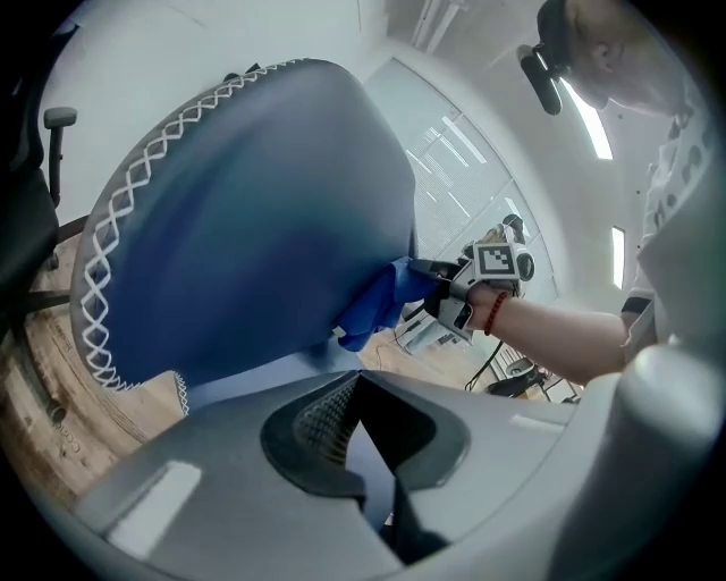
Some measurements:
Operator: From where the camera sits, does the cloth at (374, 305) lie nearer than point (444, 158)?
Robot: Yep
